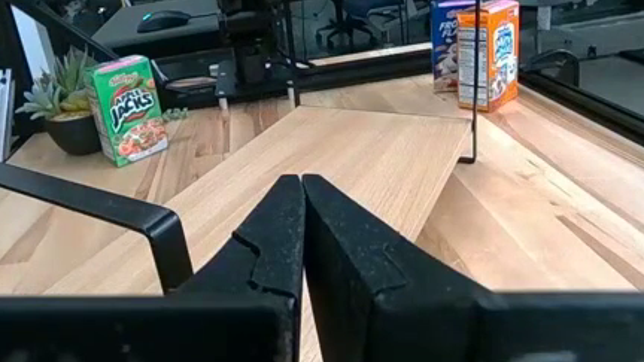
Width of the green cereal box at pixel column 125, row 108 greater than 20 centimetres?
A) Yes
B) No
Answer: B)
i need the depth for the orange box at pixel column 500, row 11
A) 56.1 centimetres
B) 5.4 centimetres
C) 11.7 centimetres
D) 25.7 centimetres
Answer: A)
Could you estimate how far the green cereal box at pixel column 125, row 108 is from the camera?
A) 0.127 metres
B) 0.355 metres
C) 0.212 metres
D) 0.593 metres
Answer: D)
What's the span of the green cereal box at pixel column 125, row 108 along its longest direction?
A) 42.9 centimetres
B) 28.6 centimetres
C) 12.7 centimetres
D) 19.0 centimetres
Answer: C)
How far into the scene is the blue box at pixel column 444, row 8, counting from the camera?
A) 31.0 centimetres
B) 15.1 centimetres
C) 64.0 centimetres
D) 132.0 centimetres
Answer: C)
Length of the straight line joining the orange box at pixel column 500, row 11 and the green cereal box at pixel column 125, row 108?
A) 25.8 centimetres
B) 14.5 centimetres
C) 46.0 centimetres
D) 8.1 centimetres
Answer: C)
